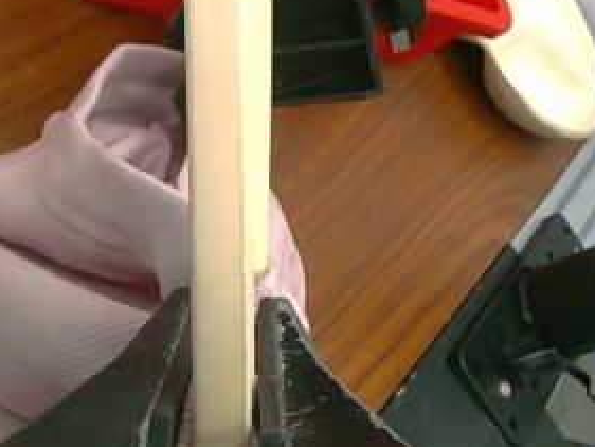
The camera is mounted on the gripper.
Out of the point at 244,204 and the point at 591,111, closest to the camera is the point at 244,204.
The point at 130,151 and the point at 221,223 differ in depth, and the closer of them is the point at 221,223.
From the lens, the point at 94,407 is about nine centimetres away.
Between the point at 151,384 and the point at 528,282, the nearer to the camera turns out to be the point at 151,384.
